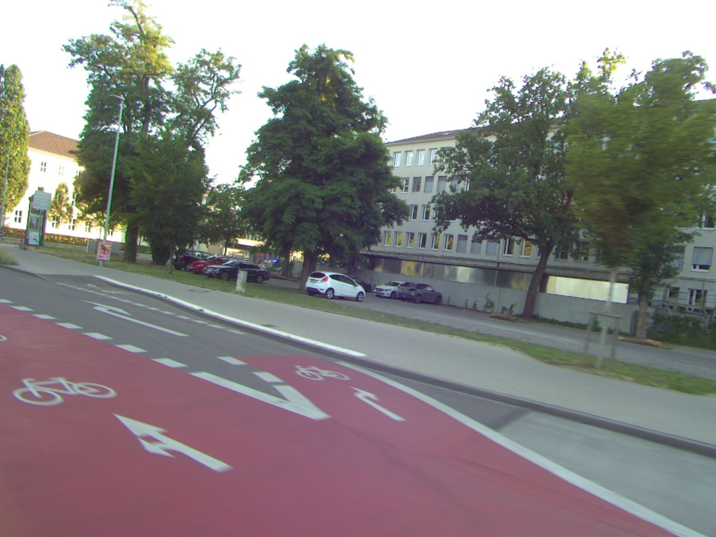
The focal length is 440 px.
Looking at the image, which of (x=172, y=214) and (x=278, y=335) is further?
(x=172, y=214)

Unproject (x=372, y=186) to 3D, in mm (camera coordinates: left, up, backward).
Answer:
(-919, 4674, -26307)

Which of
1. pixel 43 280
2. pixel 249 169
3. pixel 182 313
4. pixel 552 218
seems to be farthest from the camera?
pixel 249 169

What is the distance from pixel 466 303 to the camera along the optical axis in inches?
1421

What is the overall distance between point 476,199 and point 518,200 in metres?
2.48

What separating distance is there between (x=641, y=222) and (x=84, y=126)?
37.1m

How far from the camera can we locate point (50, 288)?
1364 centimetres

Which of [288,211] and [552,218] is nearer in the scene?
[288,211]

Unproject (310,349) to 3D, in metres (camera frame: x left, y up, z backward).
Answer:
(0.97, -1.61, -9.18)

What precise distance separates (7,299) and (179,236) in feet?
51.6

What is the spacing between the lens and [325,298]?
81.8ft

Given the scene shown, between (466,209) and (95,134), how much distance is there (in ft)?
89.0

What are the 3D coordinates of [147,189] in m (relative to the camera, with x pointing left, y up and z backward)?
(11.38, 4.07, -24.89)

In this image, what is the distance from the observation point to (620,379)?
9035 millimetres

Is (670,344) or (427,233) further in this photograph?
(427,233)

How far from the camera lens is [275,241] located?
27015 millimetres

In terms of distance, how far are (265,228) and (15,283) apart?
13185 mm

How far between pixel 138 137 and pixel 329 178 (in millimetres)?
11247

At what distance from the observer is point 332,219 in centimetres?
2601

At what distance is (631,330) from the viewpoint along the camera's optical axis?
2782 centimetres

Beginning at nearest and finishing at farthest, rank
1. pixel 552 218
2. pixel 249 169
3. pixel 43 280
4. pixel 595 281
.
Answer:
pixel 43 280 < pixel 552 218 < pixel 595 281 < pixel 249 169

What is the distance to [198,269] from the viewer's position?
32505 mm

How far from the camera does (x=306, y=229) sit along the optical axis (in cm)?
2530
